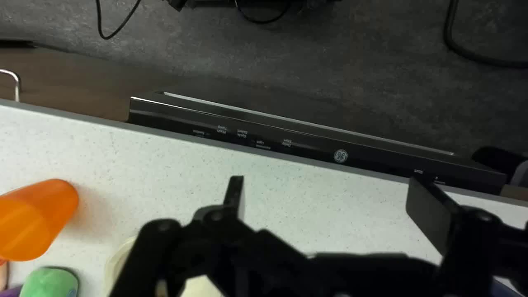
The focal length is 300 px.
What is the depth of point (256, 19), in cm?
115.9
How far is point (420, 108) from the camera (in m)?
1.274
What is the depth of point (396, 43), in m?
1.197
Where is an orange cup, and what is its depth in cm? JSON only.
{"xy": [39, 205], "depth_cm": 32.3}
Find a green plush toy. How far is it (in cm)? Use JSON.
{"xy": [50, 281], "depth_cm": 39.7}
